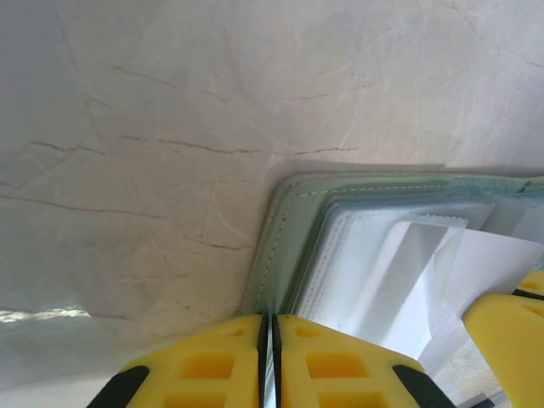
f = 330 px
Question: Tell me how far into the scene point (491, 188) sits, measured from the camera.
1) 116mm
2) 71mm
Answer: 1

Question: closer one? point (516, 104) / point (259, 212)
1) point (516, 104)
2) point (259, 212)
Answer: 2

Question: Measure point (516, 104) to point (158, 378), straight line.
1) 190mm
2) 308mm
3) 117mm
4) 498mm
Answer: 3

